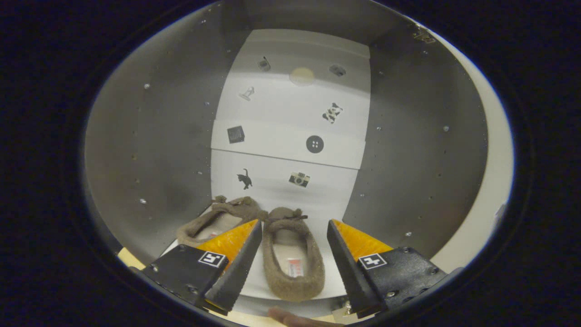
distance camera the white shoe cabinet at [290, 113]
0.29 metres
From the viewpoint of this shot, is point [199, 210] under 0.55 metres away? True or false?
true
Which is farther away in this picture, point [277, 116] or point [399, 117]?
point [277, 116]
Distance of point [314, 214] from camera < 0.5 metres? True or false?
true
